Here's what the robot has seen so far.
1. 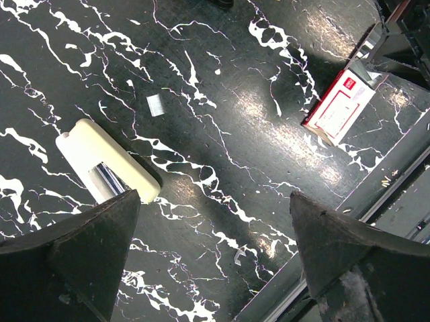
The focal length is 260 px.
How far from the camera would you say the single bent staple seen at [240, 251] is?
11.6 inches or so.
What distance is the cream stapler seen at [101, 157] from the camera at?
Roughly 9.8 inches from the viewpoint.
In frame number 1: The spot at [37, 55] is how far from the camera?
10.3 inches, roughly.
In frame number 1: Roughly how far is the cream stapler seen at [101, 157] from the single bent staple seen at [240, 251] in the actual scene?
7.0 inches
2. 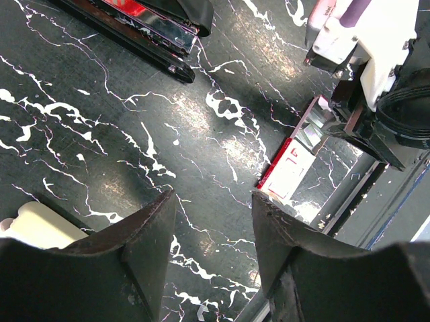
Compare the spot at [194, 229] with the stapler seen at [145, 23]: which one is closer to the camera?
Going with the stapler seen at [145, 23].
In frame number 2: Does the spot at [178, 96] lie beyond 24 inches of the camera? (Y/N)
N.
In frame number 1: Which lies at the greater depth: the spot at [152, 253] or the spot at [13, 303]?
The spot at [152, 253], by depth.
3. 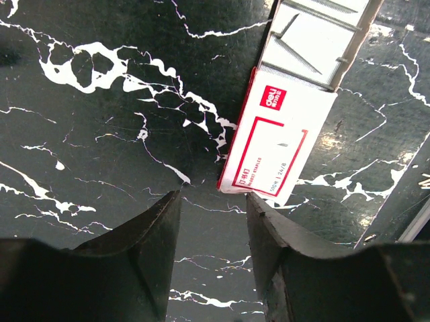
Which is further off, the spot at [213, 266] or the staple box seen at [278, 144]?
Looks like the spot at [213, 266].
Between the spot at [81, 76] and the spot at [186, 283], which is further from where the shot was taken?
That would be the spot at [186, 283].
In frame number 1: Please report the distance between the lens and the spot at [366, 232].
I'd say 3.5 inches.
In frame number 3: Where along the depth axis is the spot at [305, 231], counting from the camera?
3.5 inches or so.
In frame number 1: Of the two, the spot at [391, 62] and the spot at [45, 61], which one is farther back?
The spot at [45, 61] is the more distant one.
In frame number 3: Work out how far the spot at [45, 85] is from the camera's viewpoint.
That's 5.3 inches.
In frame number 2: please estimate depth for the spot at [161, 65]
Looks like 9.8 inches.
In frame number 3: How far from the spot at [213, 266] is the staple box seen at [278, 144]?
Roughly 4.3 inches in a straight line.
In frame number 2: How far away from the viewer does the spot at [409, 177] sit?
14.4 inches, roughly.
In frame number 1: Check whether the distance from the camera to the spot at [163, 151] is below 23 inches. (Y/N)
Y.
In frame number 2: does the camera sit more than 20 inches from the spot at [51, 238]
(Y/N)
N.
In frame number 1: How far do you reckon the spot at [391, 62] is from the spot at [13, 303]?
Roughly 11.1 inches in a straight line.
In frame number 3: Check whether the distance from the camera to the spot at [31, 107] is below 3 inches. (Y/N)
N.
